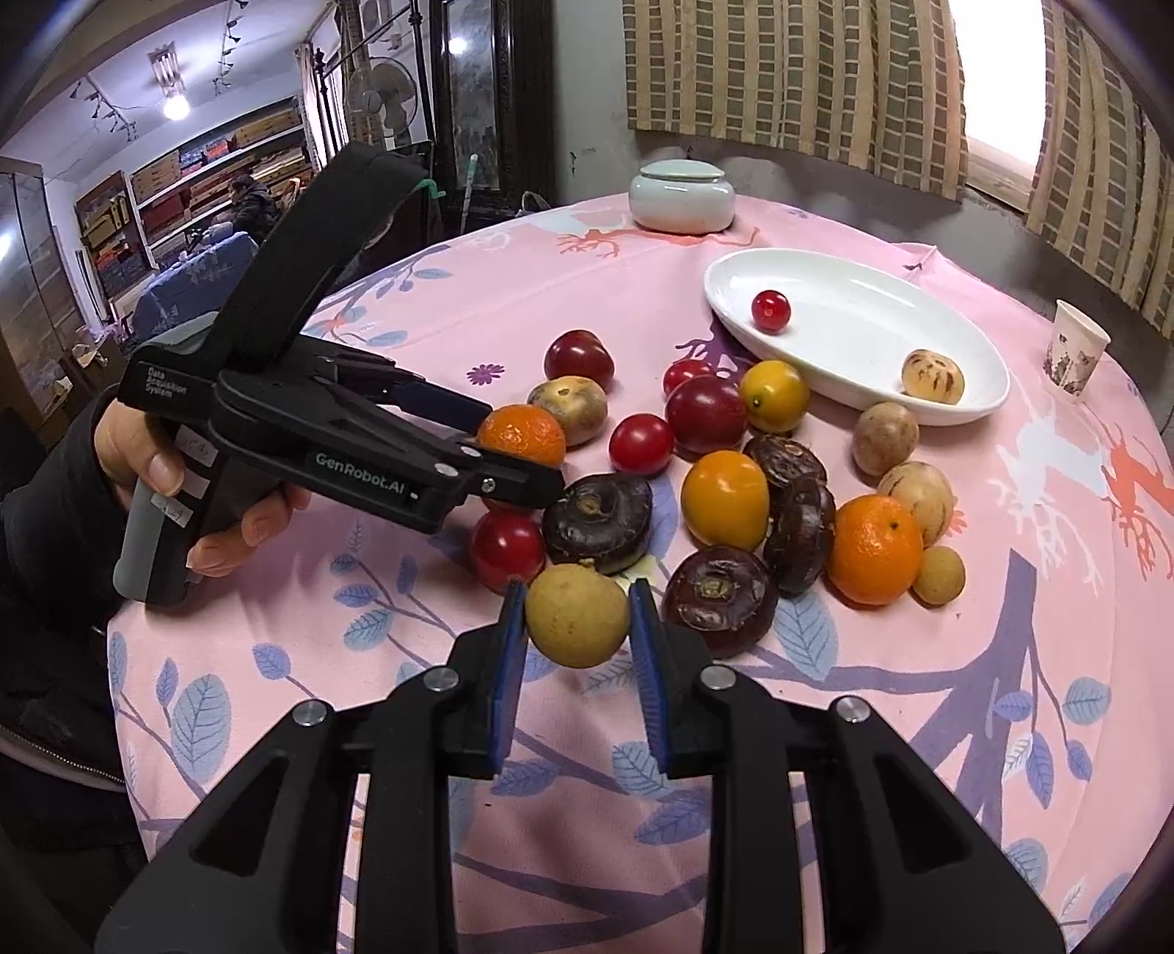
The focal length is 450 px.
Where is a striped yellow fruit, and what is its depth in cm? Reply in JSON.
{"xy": [932, 376], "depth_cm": 20.5}
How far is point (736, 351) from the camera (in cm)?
27.8
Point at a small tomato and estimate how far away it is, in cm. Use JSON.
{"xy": [771, 310], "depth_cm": 27.8}
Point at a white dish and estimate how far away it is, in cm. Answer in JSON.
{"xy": [866, 294], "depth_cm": 33.4}
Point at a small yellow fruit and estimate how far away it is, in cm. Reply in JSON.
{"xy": [577, 615], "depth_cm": 10.4}
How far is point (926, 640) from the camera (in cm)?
13.9
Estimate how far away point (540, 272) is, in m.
0.405
